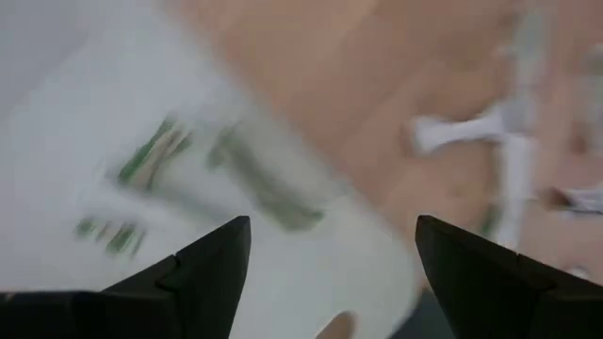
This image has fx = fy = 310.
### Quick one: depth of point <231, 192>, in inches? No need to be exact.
7 inches

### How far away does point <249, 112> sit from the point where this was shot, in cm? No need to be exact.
18 centimeters

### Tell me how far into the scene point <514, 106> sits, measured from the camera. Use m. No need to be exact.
0.22 meters

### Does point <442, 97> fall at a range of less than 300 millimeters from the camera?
yes

